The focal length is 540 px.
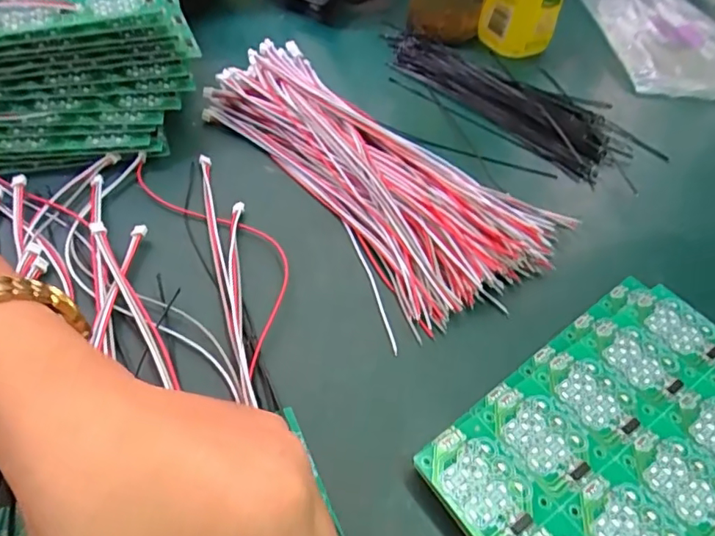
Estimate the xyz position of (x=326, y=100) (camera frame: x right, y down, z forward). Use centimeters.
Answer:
(-2.2, -11.8, 38.3)

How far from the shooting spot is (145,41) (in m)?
0.349

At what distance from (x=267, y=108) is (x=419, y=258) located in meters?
0.164

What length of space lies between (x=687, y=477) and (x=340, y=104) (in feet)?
0.976

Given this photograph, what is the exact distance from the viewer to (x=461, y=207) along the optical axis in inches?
13.43

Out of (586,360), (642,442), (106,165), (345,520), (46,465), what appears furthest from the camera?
(106,165)

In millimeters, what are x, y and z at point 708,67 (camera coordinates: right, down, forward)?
(366, -209, 567)

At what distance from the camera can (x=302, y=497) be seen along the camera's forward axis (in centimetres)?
16.6

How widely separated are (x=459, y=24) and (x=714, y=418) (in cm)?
40.7

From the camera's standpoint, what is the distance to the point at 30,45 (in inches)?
12.72

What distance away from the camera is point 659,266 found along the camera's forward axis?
1.143 ft

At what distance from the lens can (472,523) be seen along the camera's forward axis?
21.6 cm

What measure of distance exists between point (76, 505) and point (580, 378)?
220 mm

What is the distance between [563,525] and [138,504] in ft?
0.537

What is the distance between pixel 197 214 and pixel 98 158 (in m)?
0.082

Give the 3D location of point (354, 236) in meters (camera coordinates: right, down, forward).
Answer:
(-0.002, -0.020, 0.333)

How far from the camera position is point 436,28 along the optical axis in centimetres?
51.8

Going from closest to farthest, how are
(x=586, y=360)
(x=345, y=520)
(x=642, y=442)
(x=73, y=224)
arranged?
1. (x=345, y=520)
2. (x=642, y=442)
3. (x=586, y=360)
4. (x=73, y=224)

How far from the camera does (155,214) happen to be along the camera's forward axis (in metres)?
0.337

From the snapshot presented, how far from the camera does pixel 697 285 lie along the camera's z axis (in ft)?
1.124

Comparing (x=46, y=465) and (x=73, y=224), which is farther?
(x=73, y=224)

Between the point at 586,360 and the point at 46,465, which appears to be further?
the point at 586,360
